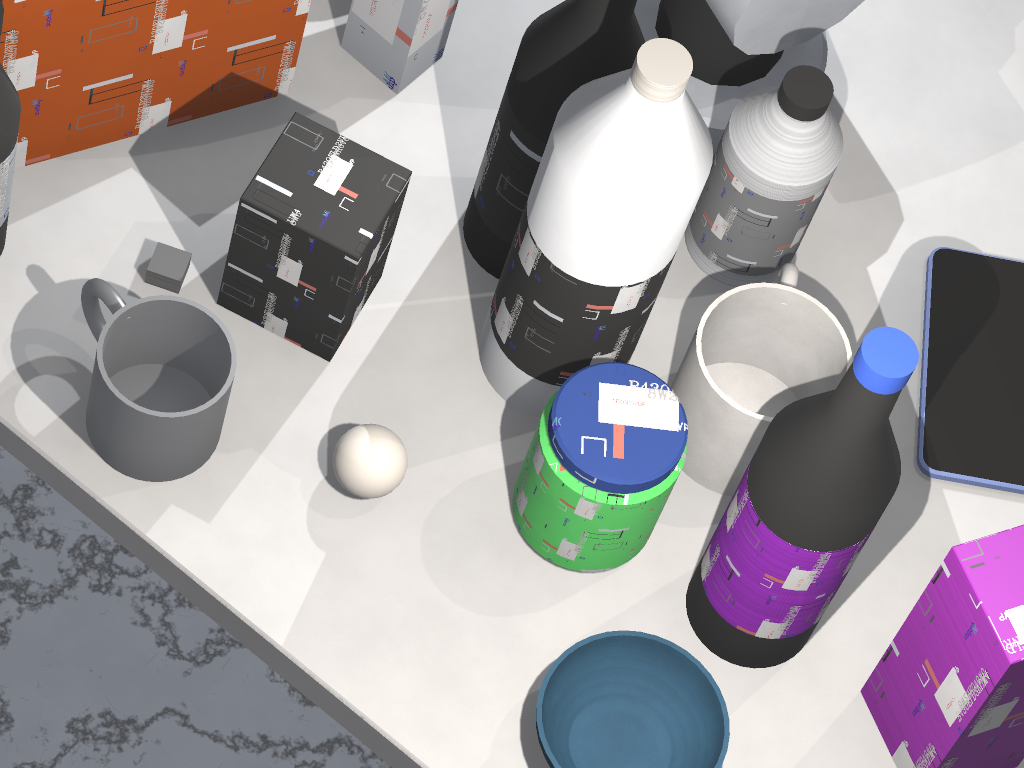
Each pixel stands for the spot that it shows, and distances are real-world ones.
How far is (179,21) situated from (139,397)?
0.711ft

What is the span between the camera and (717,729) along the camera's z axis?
203.6cm

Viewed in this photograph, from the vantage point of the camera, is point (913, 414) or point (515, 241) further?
point (913, 414)

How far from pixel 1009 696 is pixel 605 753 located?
23.4 cm

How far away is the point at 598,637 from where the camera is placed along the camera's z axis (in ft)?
6.693

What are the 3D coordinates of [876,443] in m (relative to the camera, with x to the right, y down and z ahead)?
(0.190, 0.031, 1.909)

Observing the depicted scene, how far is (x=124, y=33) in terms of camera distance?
6.845 feet

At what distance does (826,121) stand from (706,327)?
0.451 ft

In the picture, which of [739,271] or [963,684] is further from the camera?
[739,271]

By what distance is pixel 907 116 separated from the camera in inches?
90.69

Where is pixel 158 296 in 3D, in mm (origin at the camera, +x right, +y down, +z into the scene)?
(-198, -49, 2052)

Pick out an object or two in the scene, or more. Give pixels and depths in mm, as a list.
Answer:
- bottle (803, 511): 1934 mm

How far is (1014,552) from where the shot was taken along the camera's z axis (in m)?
1.944

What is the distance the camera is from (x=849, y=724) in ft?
6.850

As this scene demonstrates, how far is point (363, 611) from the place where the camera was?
206.7 cm

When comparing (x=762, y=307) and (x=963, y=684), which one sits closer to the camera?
(x=963, y=684)

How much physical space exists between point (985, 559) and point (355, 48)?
547 mm

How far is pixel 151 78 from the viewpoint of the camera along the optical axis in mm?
2142
